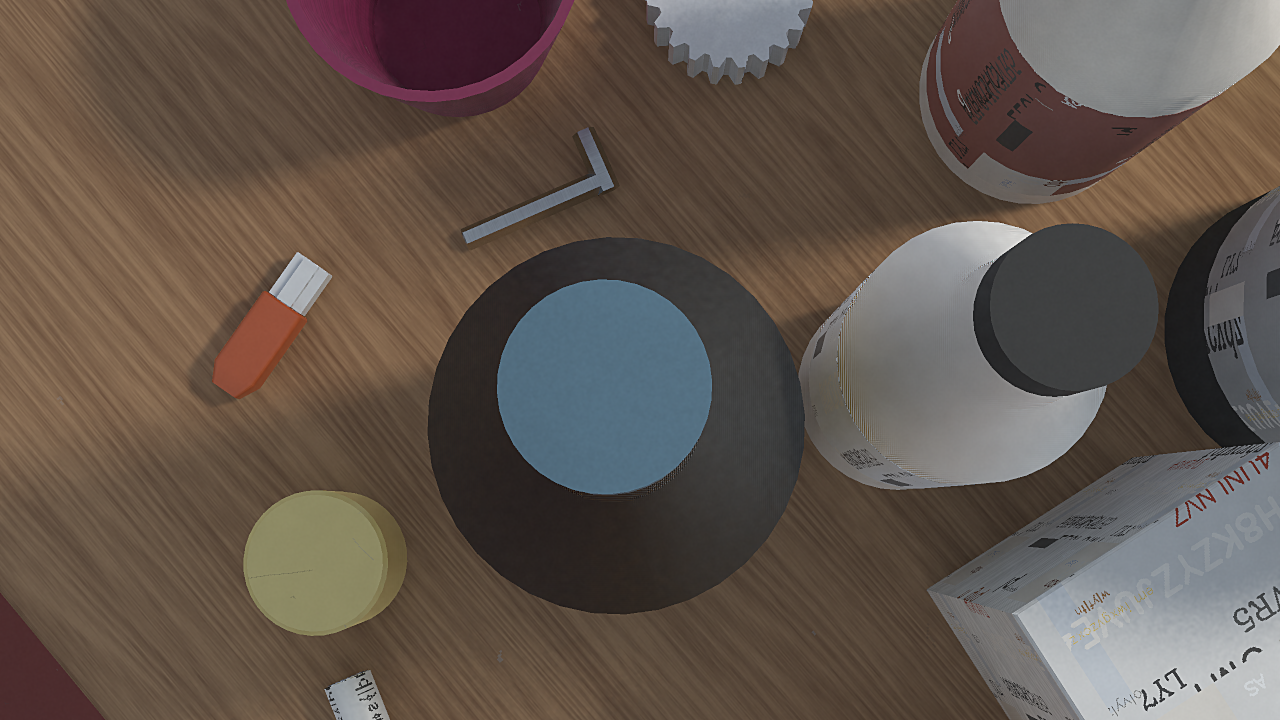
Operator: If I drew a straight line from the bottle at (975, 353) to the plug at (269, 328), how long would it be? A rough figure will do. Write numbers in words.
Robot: Two hundred sixty-two millimetres
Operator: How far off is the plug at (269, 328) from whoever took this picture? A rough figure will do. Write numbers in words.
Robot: Five hundred fifty millimetres
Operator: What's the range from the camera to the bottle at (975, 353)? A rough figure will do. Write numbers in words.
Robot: Three hundred fifty-four millimetres
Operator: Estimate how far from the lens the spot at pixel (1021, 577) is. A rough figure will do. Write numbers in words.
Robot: Four hundred sixty-seven millimetres
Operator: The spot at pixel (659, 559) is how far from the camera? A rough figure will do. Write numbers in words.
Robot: Three hundred forty-seven millimetres
